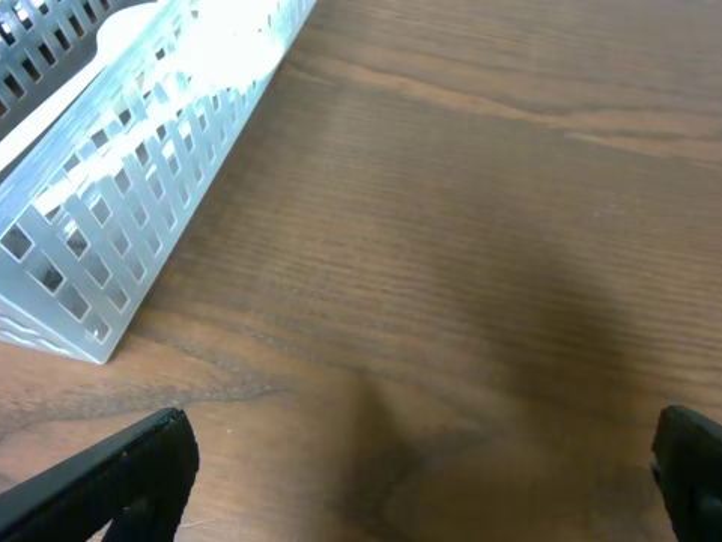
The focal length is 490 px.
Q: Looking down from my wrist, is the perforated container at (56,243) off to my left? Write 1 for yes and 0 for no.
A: 1
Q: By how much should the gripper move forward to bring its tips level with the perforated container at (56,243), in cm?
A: 6.4 cm ahead.
